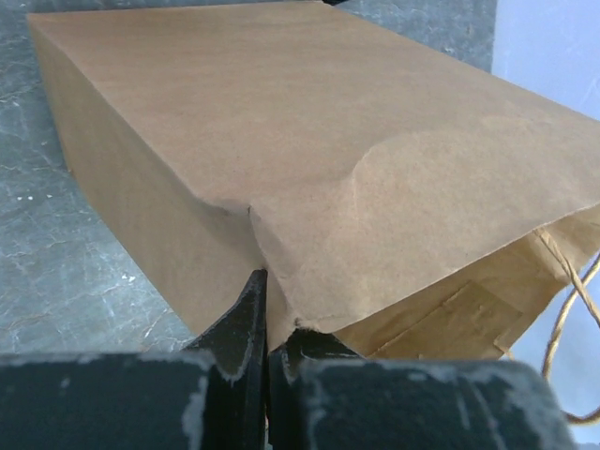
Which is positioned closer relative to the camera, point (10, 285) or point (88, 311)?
point (10, 285)

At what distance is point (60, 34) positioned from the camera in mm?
249

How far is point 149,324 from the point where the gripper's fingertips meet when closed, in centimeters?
28.7

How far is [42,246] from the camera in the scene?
0.319 metres

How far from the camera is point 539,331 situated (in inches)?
29.58

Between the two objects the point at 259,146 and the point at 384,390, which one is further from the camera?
the point at 259,146

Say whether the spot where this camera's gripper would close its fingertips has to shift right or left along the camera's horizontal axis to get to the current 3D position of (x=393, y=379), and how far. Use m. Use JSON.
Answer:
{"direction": "right", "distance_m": 0.019}

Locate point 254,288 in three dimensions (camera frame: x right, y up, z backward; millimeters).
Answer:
(-14, -19, -118)

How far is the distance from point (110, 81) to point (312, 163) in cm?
12.2

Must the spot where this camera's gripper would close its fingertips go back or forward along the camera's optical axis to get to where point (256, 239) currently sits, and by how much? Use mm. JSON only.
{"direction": "back", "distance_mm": 22}

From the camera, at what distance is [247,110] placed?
7.51 inches

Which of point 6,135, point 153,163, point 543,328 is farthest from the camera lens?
point 543,328

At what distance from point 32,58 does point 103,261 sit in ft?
0.566

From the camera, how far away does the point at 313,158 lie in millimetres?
164

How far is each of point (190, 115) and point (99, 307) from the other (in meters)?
0.251

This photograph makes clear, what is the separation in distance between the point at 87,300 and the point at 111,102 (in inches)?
9.01

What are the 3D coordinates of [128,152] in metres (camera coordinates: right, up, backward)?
(-0.080, 0.034, -0.183)

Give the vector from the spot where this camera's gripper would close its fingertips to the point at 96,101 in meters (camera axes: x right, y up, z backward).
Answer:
(-0.092, 0.082, -0.051)

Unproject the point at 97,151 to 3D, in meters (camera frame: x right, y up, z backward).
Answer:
(-0.118, 0.043, -0.229)

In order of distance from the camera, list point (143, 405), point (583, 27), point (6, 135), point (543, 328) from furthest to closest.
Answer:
point (543, 328)
point (583, 27)
point (6, 135)
point (143, 405)

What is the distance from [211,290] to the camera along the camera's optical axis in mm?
164

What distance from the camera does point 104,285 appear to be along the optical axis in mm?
356

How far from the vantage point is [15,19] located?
28.6 centimetres

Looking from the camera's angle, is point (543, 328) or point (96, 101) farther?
point (543, 328)

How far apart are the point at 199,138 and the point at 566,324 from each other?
0.770 metres

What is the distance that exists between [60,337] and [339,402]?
1.253ft

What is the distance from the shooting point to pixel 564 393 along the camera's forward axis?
0.734m
